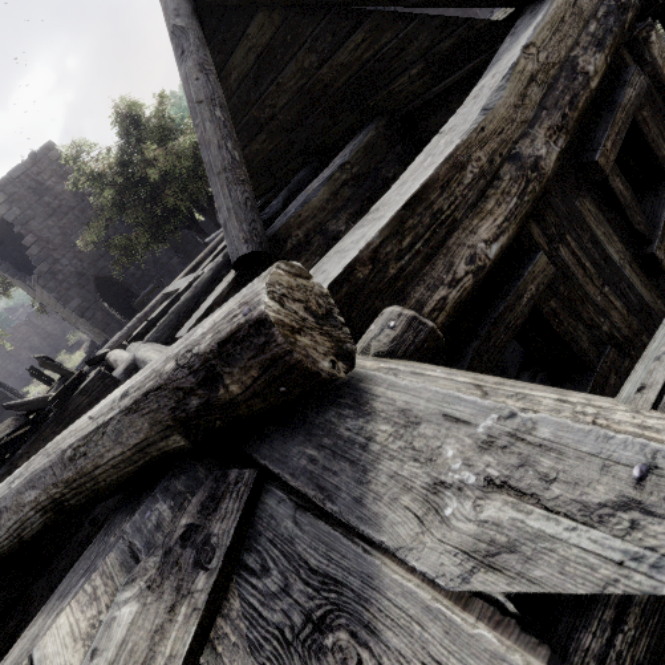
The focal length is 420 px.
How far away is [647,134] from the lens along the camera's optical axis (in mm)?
4087

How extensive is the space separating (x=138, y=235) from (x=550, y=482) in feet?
61.2

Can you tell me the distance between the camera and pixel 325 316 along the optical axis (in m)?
1.52

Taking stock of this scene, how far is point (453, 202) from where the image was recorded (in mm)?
2783

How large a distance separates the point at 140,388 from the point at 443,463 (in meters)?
1.20

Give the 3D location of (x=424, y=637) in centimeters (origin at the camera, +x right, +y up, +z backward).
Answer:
(20, -65, -90)

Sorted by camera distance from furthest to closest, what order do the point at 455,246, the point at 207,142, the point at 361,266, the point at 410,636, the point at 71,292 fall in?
1. the point at 71,292
2. the point at 207,142
3. the point at 455,246
4. the point at 361,266
5. the point at 410,636

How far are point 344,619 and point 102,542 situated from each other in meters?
1.36

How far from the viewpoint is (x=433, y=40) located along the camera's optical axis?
186 inches

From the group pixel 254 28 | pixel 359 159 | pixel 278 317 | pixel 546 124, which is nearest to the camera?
pixel 278 317

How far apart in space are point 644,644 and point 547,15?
4.28 m

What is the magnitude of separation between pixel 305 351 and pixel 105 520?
137 inches

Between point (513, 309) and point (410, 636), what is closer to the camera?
point (410, 636)

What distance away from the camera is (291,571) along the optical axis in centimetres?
119

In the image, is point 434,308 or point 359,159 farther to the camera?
point 359,159

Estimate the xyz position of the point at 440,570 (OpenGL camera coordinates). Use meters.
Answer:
(0.24, -0.54, -0.96)

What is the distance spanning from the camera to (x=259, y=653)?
108 cm

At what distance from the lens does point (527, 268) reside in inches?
122

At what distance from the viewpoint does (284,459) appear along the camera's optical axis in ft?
4.81

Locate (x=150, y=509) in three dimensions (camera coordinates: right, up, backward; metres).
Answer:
(-0.73, -0.71, -1.71)

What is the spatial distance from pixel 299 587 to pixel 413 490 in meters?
0.41

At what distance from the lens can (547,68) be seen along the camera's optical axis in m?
3.40

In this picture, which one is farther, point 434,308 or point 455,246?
point 455,246
